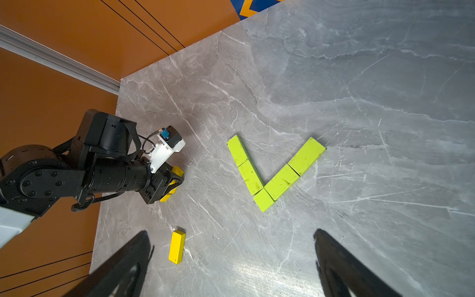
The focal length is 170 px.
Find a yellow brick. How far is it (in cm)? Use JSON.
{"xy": [238, 151], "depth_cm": 35.8}
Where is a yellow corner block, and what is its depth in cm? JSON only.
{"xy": [177, 244], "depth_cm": 39.6}
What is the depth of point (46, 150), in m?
0.236
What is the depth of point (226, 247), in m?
0.348
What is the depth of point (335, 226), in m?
0.264
